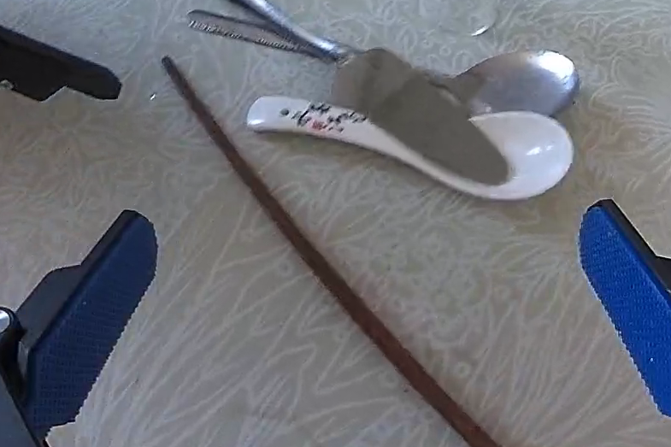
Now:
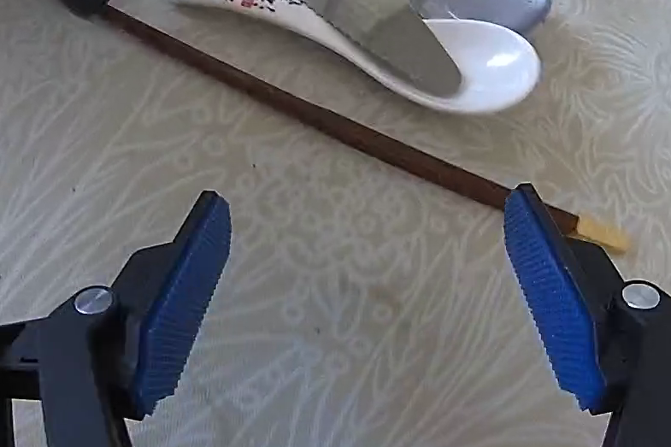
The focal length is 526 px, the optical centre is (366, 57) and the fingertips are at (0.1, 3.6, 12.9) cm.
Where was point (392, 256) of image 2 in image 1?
[466, 323]
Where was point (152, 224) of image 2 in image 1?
[263, 324]
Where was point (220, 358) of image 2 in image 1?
[336, 421]
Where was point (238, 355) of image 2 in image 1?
[349, 417]
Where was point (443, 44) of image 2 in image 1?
[489, 139]
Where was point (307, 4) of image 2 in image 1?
[369, 120]
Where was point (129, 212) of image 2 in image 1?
[243, 317]
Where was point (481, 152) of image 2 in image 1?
[531, 225]
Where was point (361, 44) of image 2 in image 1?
[419, 149]
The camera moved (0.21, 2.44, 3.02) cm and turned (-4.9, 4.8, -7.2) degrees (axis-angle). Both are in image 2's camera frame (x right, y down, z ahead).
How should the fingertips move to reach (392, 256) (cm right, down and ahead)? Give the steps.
In image 1: (466, 323)
Lens distortion: too large to triangulate
Depth by eye: about 14.6 cm
Right of the camera: about 0.8 cm
Down from the camera: about 5.8 cm
Offset = (right, down, depth) - fingertips = (0.8, 5.8, 14.6) - (0.1, 3.6, 12.9) = (0.7, 2.2, 1.7) cm
Is that point where the fingertips would close? no
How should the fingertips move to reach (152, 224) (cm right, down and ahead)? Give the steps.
In image 1: (263, 324)
Lens distortion: too large to triangulate
Depth by eye: about 13.6 cm
Right of the camera: about -6.1 cm
Down from the camera: about 4.8 cm
Offset = (right, down, depth) - fingertips = (-6.1, 4.8, 13.6) - (0.1, 3.6, 12.9) = (-6.2, 1.2, 0.7) cm
Is that point where the fingertips would close? no
